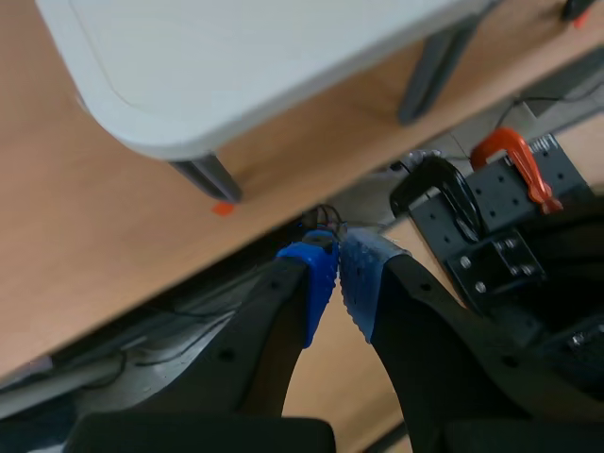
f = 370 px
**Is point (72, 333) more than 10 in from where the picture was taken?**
Yes.

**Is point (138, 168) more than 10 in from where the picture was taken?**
Yes.

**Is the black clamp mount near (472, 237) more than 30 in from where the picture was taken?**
No.

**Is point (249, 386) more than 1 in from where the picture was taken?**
Yes.

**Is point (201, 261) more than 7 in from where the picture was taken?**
Yes.

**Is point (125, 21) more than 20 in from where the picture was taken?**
No.

